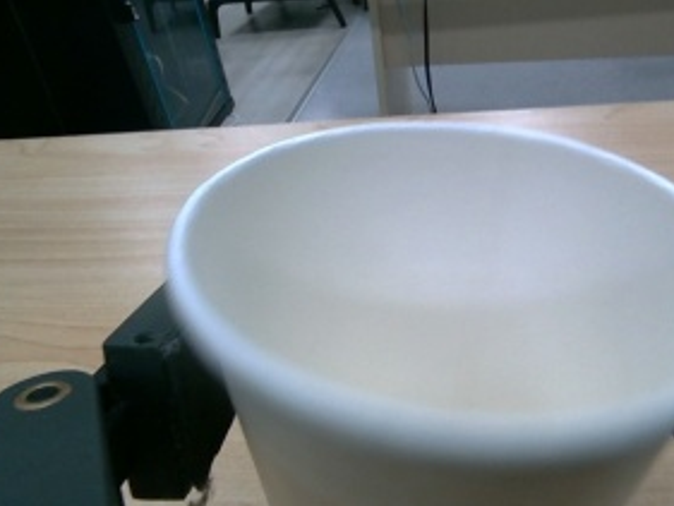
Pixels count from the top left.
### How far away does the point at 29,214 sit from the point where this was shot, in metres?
0.293 metres

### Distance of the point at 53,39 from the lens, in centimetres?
122.8 centimetres

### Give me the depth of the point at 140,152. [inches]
13.3 inches

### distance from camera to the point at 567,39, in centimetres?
122.8 centimetres

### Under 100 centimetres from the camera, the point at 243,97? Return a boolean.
false

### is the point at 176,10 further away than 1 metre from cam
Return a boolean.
true

